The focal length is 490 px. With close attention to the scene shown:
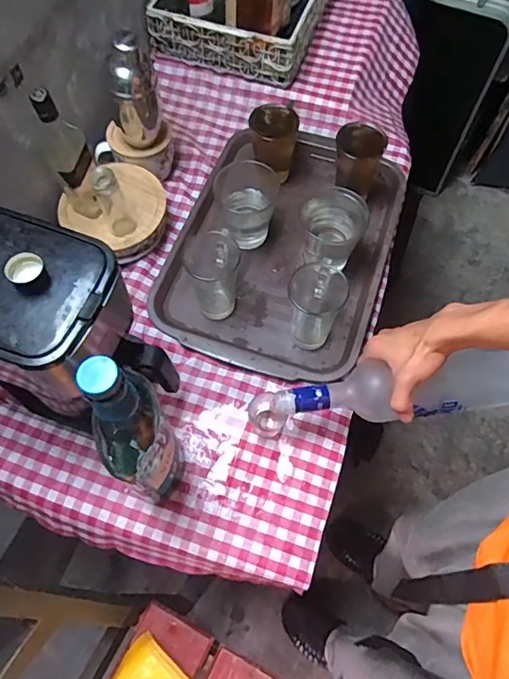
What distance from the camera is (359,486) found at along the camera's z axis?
4.042 feet

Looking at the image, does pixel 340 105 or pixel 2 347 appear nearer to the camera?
pixel 2 347

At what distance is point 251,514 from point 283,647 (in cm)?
68.3

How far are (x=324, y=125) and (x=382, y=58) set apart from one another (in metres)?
0.203

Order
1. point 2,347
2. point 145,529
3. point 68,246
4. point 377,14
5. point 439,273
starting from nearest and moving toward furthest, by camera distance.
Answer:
point 2,347, point 68,246, point 145,529, point 377,14, point 439,273

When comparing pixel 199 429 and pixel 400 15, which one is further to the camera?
pixel 400 15

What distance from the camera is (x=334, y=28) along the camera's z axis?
889 millimetres

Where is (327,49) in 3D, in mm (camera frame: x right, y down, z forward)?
(130, -515, 872)

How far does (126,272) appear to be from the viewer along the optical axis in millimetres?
707

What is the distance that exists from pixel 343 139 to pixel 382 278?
204 mm

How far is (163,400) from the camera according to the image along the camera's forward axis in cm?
62.7

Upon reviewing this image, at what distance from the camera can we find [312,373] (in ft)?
2.113

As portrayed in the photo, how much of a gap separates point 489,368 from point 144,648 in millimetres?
610

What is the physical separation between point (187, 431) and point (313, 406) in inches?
6.73

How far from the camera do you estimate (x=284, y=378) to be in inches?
25.11

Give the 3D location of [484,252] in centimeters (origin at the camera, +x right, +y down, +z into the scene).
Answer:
(71.7, -27.0, 152.8)

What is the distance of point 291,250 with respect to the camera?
28.83 inches

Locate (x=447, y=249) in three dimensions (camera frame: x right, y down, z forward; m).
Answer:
(0.603, -0.281, 1.536)

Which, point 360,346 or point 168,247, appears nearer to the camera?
point 360,346

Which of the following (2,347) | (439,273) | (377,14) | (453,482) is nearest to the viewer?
(2,347)

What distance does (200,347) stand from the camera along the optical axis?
2.156ft

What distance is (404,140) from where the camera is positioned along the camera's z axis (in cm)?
85.1

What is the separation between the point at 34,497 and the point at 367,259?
0.554 meters
